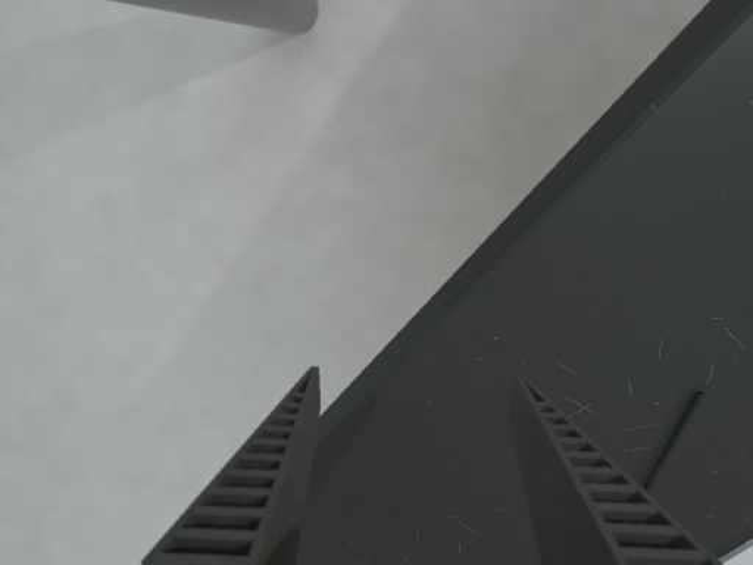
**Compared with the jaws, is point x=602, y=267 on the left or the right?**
right

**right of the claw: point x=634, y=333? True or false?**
true

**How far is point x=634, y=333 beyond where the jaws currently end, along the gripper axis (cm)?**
about 5.0 centimetres

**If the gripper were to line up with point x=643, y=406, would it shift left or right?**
right

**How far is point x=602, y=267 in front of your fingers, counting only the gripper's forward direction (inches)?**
about 2.0 inches

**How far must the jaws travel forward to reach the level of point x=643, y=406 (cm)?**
about 4.9 centimetres

